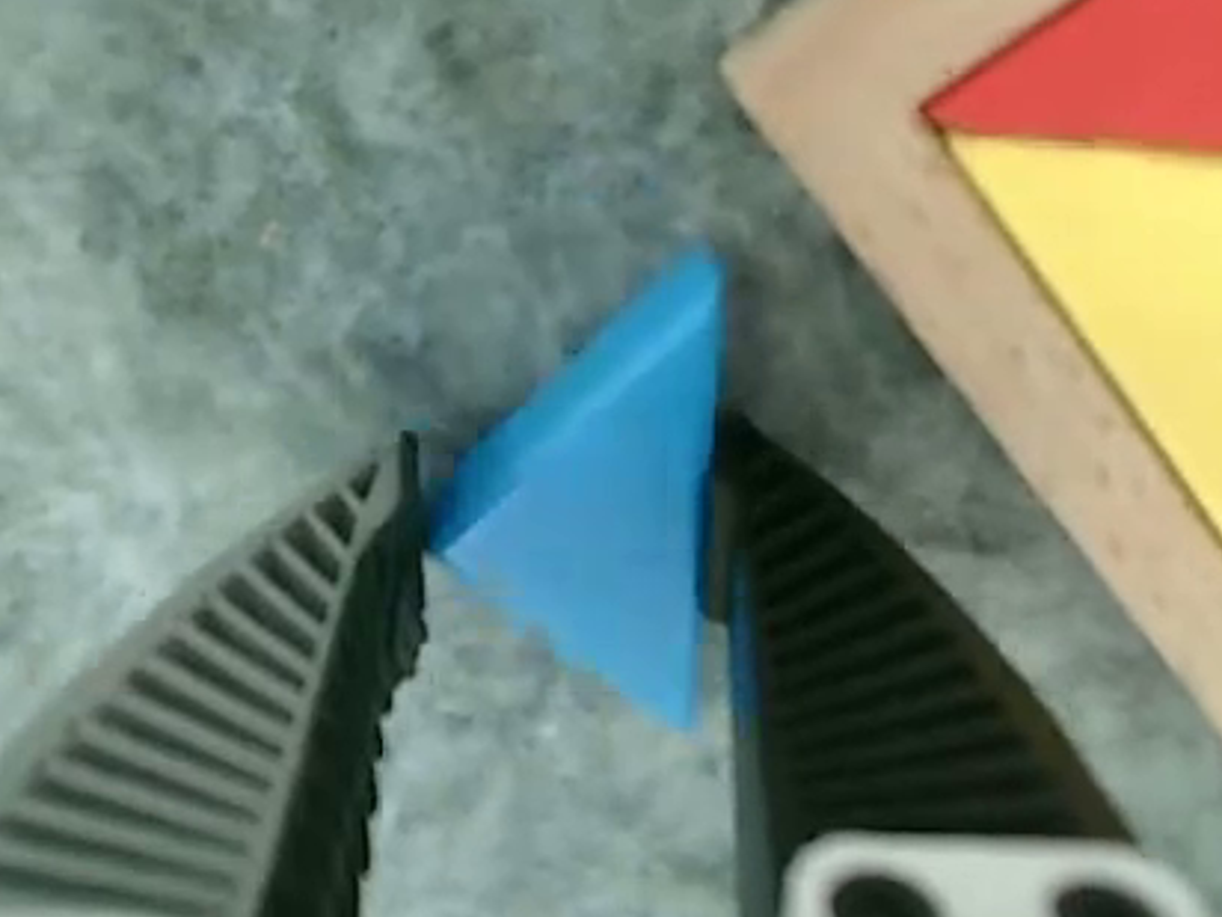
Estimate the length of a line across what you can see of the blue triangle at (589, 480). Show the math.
Physical size ≈ 2.1 cm
Edge pixels: (456, 471), (705, 489)
Size in pixels = sqrt((705 - 456)^2 + (489 - 471)^2) = 250 px
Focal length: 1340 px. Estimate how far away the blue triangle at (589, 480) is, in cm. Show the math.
Depth = focal length * physical size / size in pixels = 1340 * 2.1 / 250 = 11.3 cm
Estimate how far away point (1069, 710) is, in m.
0.131
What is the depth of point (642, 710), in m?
0.127
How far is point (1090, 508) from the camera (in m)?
0.110
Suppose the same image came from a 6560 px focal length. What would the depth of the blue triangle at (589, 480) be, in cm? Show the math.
Depth = focal length * physical size / size in pixels = 6560 * 2.1 / 250 = 55.1 cm
